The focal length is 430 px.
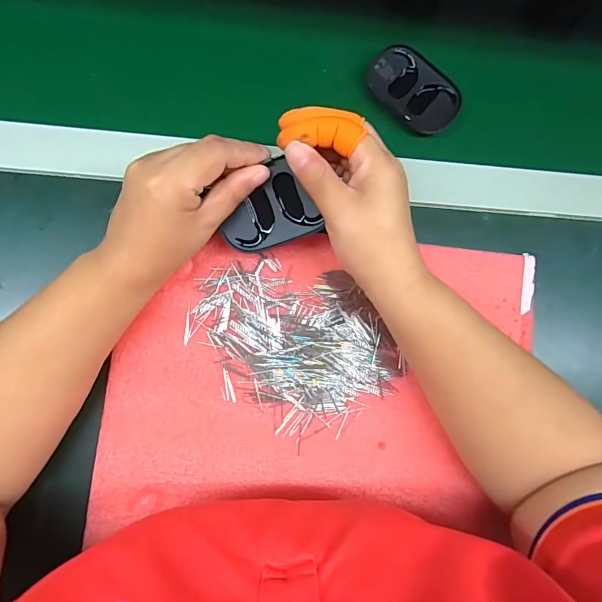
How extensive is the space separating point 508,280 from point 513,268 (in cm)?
1.2

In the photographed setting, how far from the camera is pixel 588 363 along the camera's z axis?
0.385m

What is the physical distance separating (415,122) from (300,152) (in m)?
0.158

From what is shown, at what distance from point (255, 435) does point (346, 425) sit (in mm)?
73

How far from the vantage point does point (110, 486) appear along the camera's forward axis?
0.328 m

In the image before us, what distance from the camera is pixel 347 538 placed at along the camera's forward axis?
24.6 cm

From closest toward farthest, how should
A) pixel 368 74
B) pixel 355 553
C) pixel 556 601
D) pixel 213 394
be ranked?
pixel 556 601
pixel 355 553
pixel 213 394
pixel 368 74

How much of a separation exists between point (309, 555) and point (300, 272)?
20.3 centimetres

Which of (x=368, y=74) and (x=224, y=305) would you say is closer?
(x=224, y=305)

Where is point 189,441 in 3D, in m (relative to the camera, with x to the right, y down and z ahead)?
(-0.087, 0.110, 0.336)

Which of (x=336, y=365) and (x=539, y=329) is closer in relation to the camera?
(x=336, y=365)

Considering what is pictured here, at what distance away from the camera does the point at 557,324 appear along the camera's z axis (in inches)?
15.26

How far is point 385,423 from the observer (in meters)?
0.353

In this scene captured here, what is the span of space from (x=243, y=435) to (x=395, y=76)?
0.340 m

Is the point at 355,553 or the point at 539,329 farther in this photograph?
the point at 539,329

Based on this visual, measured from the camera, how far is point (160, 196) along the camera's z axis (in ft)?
0.866

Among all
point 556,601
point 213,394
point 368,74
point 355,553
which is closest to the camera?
point 556,601

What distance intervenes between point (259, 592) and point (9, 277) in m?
0.300

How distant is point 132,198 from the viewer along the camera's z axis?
0.275 metres

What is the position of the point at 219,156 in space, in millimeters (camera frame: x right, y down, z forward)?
(-51, -91, 270)

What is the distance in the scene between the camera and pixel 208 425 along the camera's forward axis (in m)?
0.339

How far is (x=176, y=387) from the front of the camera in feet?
1.112

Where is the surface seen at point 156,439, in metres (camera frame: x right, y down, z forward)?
(-0.113, 0.107, 0.334)
